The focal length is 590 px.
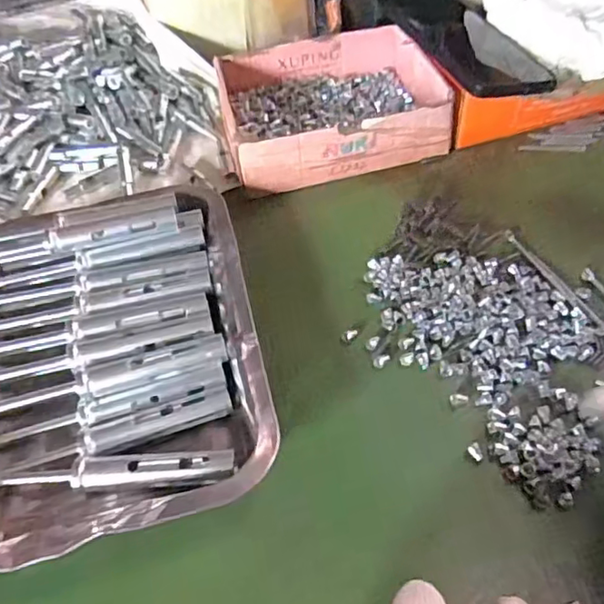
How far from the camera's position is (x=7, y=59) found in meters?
0.596

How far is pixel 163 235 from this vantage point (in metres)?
0.408

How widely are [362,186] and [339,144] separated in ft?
0.134

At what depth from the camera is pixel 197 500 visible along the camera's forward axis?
0.990 ft

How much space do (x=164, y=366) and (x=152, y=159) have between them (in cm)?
22.9

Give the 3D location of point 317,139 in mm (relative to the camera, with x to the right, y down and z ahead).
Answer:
(12, -121, 437)

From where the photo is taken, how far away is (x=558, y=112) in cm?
46.9

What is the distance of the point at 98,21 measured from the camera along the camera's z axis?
0.604 metres

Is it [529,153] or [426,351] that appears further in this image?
[529,153]

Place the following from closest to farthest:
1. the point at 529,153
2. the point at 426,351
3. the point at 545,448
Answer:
the point at 545,448, the point at 426,351, the point at 529,153

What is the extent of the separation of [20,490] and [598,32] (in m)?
0.500

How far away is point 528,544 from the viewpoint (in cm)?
30.4

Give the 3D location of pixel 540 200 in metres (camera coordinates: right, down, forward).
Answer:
(0.183, -0.078, 0.448)

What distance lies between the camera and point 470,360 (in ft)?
1.192

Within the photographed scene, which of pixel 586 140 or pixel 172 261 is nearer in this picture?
pixel 172 261

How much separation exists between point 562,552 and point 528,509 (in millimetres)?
25

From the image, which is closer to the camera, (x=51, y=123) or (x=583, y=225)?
(x=583, y=225)

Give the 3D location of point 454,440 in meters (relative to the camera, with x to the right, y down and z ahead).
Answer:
(0.088, 0.079, 0.337)

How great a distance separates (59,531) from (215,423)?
9.8 cm

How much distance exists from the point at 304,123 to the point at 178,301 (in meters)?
0.222

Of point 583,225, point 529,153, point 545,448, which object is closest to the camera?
point 545,448

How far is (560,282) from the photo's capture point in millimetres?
393

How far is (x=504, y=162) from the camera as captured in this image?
47.2 cm
